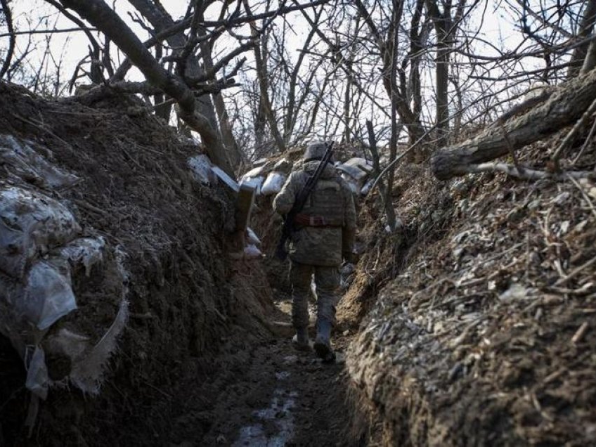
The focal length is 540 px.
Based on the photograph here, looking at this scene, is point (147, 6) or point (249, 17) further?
point (147, 6)

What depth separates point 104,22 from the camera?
15.3 ft

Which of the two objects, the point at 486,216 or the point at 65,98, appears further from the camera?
the point at 65,98

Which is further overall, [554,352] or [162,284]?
[162,284]

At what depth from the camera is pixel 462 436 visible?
2109 millimetres

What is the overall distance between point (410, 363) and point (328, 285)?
9.98 feet

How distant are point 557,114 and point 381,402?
228 centimetres

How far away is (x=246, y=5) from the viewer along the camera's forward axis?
7480mm

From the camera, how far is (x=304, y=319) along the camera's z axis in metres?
5.77

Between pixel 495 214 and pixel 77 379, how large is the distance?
2.66 metres

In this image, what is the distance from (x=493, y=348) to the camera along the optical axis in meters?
2.33

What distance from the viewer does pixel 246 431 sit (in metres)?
3.92

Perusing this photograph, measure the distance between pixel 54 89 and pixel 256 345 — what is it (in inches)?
287

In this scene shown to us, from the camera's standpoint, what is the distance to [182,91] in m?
5.97

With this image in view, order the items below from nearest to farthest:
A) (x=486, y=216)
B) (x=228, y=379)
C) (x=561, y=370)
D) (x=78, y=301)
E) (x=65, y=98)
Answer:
(x=561, y=370) → (x=78, y=301) → (x=486, y=216) → (x=228, y=379) → (x=65, y=98)

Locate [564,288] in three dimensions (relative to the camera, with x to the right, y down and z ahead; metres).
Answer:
(1.19, 0.29, 2.43)

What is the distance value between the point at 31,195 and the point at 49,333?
2.96ft

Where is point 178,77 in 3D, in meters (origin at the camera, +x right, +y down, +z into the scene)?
(-1.33, -1.63, 6.09)

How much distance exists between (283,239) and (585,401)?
4.14 meters

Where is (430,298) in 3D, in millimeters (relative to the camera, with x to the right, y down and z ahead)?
(772, 436, 3168)

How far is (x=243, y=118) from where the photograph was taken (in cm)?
1761

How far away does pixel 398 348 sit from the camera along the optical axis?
2.94 m

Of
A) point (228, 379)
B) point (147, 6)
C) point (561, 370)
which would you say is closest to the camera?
point (561, 370)
